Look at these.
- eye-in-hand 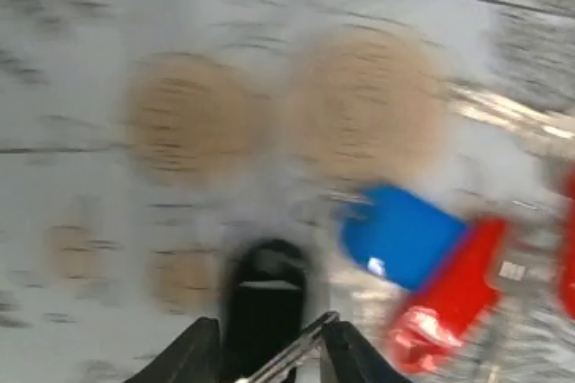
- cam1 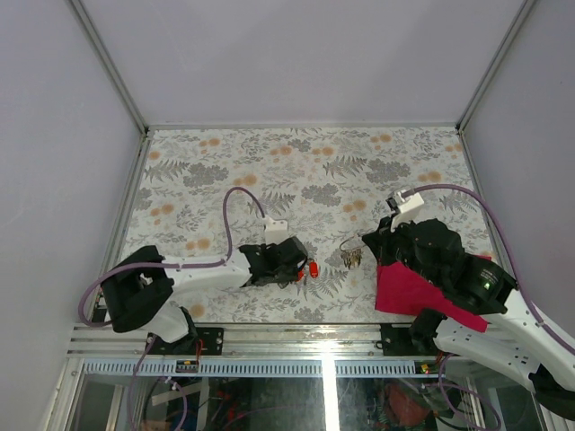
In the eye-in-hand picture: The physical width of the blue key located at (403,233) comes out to 3 cm.
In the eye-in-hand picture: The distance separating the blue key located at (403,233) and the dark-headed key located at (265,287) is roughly 4 cm.
